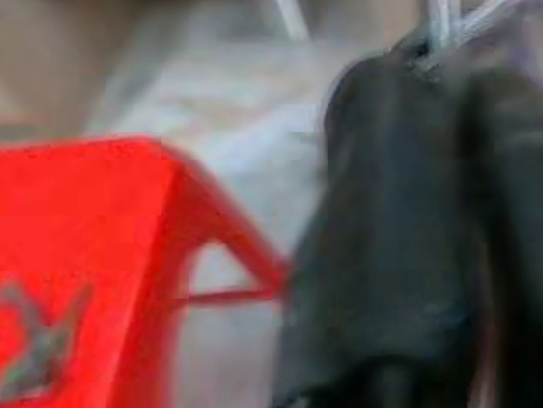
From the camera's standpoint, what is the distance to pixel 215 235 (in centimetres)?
60.7

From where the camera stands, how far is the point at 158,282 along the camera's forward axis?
0.49m

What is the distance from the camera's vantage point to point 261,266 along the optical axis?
0.70 metres

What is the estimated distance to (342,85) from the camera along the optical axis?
0.281 feet

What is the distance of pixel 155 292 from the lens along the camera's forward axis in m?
0.49

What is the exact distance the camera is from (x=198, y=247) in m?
0.56

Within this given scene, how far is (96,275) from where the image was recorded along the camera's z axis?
1.559 feet

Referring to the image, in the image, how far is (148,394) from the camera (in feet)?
1.56

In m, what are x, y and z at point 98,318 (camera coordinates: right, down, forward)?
(-0.104, 0.068, 0.453)

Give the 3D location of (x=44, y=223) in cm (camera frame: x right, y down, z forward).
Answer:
(-15.7, 1.1, 51.6)

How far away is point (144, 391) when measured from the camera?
1.541 feet

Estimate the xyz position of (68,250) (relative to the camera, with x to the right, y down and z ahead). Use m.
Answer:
(-0.134, 0.029, 0.493)
